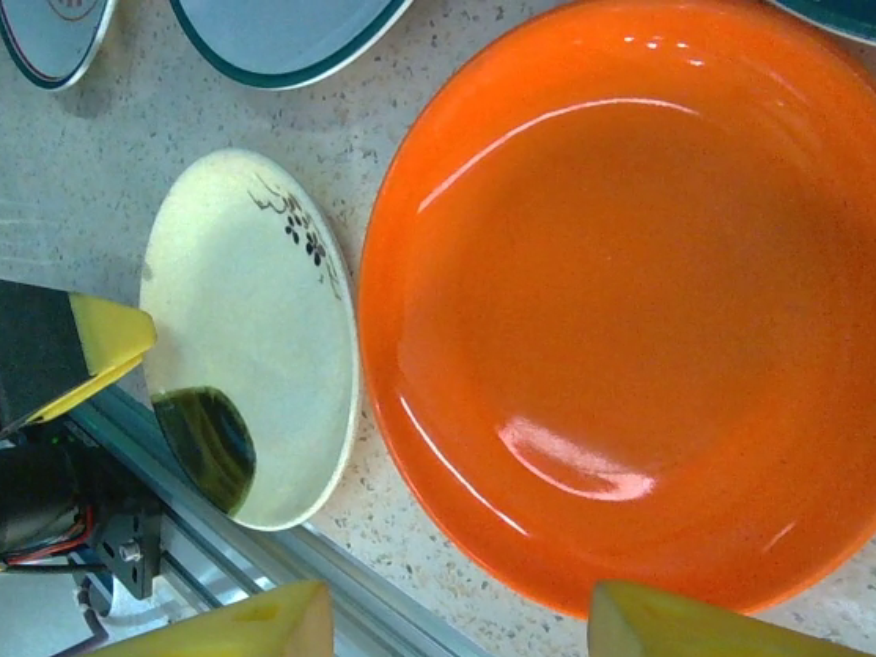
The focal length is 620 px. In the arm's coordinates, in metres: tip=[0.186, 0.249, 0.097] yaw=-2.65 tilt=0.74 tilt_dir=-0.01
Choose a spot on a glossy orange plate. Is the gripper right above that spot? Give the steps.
Glossy orange plate: at (651, 299)
Going straight down, the gripper lands at: (662, 484)
Gap right in the image ≈ -0.004 m
Gap up in the image ≈ 0.048 m
Image right, in the arm's axes = (cos(yaw), sin(yaw)) = (cos(-2.65), sin(-2.65)) = (-0.882, -0.472)
Image up, in the arm's axes = (-sin(yaw), cos(yaw)) = (0.472, -0.882)
Move = gap right · image right + gap up · image up = -0.004 · (-0.882, -0.472) + 0.048 · (0.472, -0.882) = (0.026, -0.040) m
Target = tip + move = (0.186, 0.249) + (0.026, -0.040) = (0.212, 0.209) m
Length of the move = √(0.026² + (-0.040)²) = 0.048 m
Lined up (within 0.02 m)? 0.048 ≥ 0.02, so no
